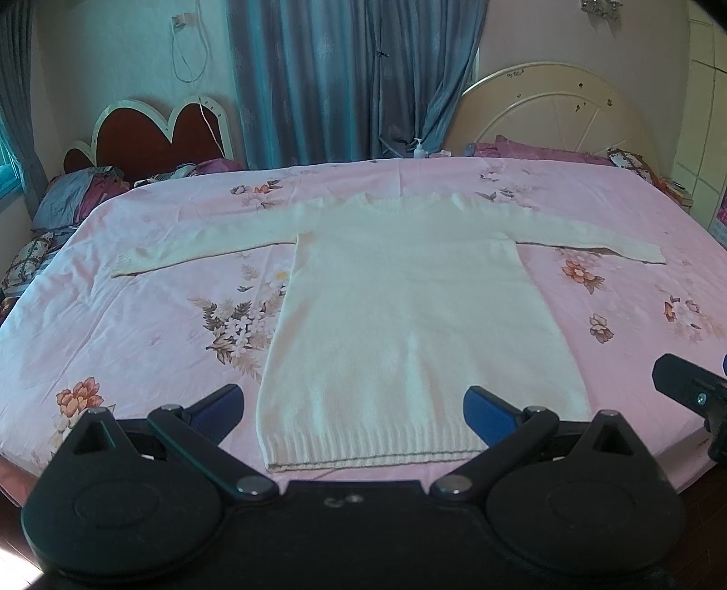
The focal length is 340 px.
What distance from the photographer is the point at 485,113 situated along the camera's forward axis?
1.63m

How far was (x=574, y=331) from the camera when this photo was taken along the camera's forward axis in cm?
38.6

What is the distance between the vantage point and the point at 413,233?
0.57 metres

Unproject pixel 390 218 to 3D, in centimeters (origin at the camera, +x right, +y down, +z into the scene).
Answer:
(6.7, -16.7, 61.7)

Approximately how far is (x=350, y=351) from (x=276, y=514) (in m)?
0.34

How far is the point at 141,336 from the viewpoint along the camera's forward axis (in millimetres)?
424

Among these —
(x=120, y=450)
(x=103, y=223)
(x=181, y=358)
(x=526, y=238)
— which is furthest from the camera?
(x=103, y=223)

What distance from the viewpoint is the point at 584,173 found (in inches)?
31.24

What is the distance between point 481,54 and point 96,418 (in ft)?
6.98

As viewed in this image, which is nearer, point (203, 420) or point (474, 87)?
point (203, 420)

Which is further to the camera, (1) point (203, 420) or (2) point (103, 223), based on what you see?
(2) point (103, 223)

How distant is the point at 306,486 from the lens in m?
0.06

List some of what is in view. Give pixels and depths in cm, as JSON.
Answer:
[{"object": "cream arched headboard", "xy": [559, 114], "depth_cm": 156.9}, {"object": "pink floral bedsheet", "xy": [136, 327], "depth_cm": 43.8}, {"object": "small pump bottle", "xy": [419, 149], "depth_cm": 165.9}, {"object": "red heart-shaped headboard", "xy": [150, 136], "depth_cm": 164.8}]

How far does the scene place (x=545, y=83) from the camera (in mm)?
1454

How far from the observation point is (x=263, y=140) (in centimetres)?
174.0

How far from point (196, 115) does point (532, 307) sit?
2.04 m

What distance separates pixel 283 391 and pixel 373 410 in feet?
0.32

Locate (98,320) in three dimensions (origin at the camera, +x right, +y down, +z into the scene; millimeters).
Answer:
(-431, 21, 450)
